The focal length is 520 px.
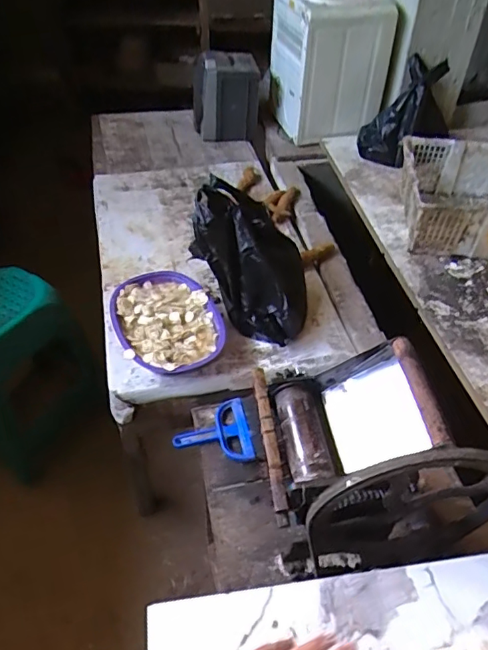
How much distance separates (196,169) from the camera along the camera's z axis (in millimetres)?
1720

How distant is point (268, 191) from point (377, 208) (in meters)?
0.33

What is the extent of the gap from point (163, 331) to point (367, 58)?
43.14 inches

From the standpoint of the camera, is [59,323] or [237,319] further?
[59,323]

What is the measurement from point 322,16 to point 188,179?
0.62 metres

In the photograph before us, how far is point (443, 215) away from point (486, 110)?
997 mm

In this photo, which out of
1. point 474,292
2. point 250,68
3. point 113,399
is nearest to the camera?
point 113,399

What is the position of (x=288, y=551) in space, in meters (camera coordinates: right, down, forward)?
(0.069, 0.355, 0.811)

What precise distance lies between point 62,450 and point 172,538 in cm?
42.3

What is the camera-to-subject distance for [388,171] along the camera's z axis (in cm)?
162.8

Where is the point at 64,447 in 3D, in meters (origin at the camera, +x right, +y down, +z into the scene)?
(-0.535, 0.366, 1.542)

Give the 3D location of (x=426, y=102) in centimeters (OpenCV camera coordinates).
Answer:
(55.8, -68.2, 158.0)

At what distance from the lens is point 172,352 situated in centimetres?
104.7

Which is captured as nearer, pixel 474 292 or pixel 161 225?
pixel 474 292

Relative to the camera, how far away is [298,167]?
1.75m

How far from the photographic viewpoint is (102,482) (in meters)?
1.51

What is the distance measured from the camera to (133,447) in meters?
1.20

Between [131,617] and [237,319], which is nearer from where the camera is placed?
[237,319]

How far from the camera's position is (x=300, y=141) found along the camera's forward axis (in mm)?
1752

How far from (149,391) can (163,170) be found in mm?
919

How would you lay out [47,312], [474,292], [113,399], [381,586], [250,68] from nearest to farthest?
[381,586]
[113,399]
[474,292]
[47,312]
[250,68]

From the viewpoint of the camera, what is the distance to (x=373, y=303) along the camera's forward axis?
1.27m

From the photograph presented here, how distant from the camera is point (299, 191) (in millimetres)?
1586
